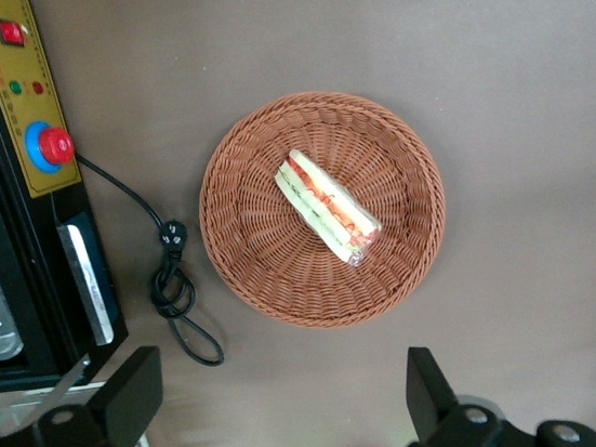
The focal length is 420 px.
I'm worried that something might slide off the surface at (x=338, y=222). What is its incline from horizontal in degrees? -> 39 deg.
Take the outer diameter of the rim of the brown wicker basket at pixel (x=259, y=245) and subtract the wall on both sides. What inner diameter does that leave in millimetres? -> 278 millimeters.
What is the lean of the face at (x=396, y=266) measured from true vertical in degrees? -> 42 deg.
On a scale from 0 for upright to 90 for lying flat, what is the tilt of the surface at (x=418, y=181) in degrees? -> 26 deg.
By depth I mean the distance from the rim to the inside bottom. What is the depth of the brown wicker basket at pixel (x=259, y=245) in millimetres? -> 45 millimeters.
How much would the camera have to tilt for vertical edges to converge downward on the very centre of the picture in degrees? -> 18 deg.
